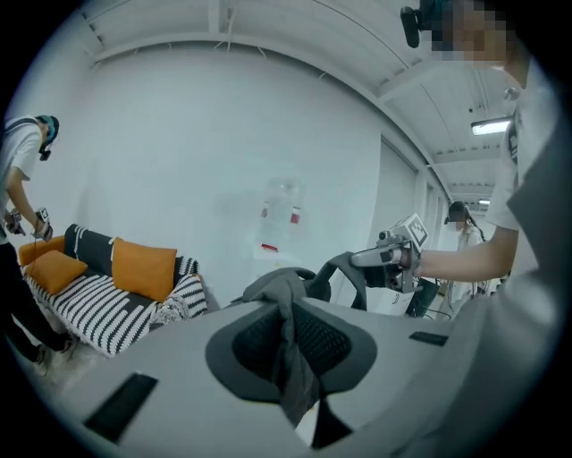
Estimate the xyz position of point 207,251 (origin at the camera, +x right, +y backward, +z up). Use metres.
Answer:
(-0.567, -0.929, -0.188)

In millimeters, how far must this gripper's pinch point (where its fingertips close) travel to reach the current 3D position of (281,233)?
683

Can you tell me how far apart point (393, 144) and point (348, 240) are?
180.3 centimetres

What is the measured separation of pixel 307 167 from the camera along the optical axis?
1082 millimetres

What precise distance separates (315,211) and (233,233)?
2.275 feet

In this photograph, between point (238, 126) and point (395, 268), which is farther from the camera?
point (238, 126)

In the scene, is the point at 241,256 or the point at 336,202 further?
the point at 336,202

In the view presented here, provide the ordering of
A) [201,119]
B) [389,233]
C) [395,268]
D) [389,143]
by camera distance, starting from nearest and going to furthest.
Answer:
1. [395,268]
2. [389,233]
3. [201,119]
4. [389,143]

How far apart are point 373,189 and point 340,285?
1.134m

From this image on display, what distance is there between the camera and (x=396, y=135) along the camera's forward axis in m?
1.388

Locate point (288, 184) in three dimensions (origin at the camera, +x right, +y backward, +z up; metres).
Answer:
(0.031, -0.822, 0.264)

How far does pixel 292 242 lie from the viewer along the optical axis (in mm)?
833

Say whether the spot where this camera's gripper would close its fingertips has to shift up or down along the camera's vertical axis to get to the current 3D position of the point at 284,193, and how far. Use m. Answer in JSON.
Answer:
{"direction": "up", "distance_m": 0.255}

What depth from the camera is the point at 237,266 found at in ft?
3.283

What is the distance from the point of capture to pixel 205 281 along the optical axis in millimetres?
939

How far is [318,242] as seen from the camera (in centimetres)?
118.8

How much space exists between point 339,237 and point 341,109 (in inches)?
54.40

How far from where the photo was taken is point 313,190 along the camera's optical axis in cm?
111.9

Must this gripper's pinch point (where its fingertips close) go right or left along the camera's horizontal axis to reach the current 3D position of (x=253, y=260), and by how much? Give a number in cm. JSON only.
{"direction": "left", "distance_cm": 17.2}

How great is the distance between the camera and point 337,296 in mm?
1298

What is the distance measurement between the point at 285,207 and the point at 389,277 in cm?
62.3

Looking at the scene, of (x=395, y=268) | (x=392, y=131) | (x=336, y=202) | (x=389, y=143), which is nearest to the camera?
(x=395, y=268)

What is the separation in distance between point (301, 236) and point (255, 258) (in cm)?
52.3

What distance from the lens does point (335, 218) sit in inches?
47.91

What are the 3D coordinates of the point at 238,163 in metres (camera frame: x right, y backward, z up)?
(-0.336, -0.924, 0.475)

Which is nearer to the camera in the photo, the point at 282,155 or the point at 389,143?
the point at 282,155

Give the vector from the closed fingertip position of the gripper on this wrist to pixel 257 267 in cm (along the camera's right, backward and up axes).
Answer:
(-14.9, -61.5, -17.0)
